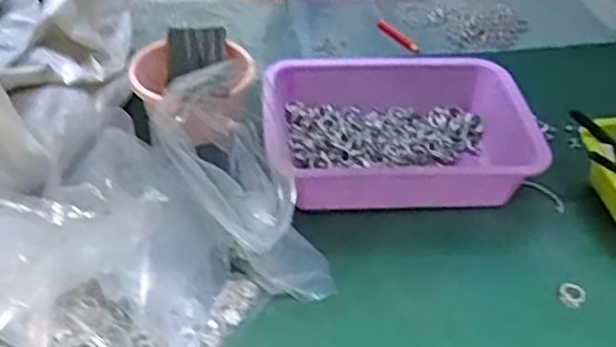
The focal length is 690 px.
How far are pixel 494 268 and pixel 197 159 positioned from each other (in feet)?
1.066

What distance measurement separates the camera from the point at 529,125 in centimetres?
80.6

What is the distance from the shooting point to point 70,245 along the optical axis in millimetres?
516

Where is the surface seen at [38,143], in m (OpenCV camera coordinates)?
(-0.286, -0.032, 0.724)

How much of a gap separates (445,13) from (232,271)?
670mm

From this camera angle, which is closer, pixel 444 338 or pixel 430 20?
pixel 444 338

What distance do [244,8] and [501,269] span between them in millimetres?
633

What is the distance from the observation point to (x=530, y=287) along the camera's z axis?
694mm

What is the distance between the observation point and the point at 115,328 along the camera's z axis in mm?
597

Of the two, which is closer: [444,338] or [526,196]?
[444,338]

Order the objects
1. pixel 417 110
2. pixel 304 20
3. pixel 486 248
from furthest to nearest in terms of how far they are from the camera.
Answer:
pixel 304 20 > pixel 417 110 > pixel 486 248

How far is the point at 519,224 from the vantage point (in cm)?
76.2

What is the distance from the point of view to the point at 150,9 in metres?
1.128

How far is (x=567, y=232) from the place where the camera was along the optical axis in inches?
30.15

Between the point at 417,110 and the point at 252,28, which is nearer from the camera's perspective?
the point at 417,110

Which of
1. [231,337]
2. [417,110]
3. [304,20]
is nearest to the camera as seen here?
[231,337]

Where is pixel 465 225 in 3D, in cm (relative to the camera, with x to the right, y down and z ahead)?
(17.4, 5.7, 75.9)

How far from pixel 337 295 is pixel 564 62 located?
2.356 ft

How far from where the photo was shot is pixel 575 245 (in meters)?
0.746

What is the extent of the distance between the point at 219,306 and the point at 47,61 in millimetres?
349

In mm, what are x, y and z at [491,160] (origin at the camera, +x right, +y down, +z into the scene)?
(219, -16, 826)

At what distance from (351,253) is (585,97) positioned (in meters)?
0.820

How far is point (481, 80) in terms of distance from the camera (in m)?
0.886
